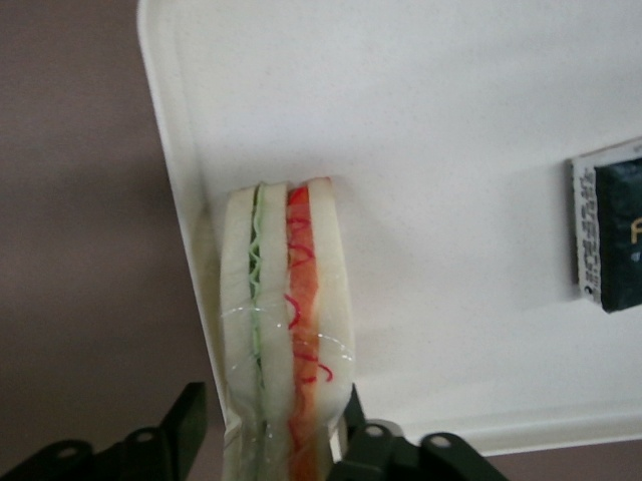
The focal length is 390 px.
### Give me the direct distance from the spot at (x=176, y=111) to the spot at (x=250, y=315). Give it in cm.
That's roughly 10.0 centimeters.

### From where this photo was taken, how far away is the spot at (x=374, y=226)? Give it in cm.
The depth is 19.5 centimeters.

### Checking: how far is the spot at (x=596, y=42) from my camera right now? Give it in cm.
Somewhere near 17.4 centimeters.

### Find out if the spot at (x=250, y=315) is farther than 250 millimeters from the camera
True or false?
false

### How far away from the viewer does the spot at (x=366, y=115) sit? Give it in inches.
7.1 inches or so.

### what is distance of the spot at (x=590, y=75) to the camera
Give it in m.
About 0.178 meters from the camera.

